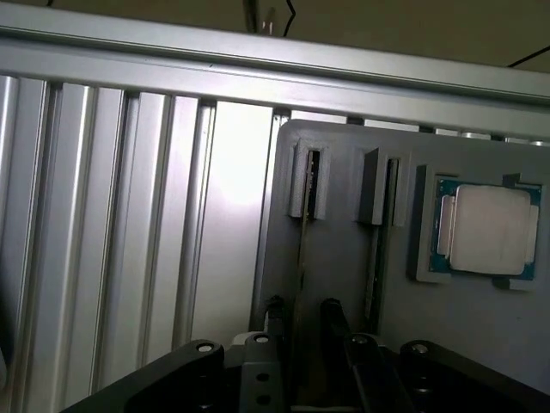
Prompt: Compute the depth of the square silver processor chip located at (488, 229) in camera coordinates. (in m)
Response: 0.16 m

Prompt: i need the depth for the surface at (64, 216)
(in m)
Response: 0.18 m

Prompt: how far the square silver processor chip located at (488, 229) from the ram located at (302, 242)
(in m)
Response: 0.09 m

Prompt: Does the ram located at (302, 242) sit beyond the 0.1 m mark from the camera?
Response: Yes

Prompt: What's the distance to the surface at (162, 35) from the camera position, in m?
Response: 0.18 m

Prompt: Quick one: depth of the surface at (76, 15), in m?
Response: 0.18 m

